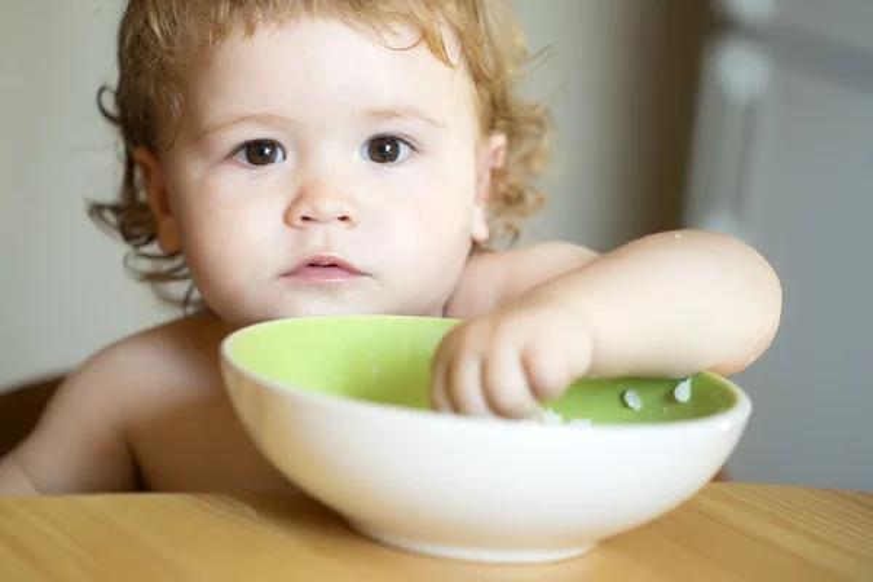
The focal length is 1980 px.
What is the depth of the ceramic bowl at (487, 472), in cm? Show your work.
Opposite edges: (220, 352), (728, 459)
Physical size ≈ 14.4 cm
Size in pixels = √((728 - 220)² + (459 - 352)²) = 519 px
Distance = focal length · physical size / size in pixels = 1980 · 14.4 / 519 = 54.9 cm
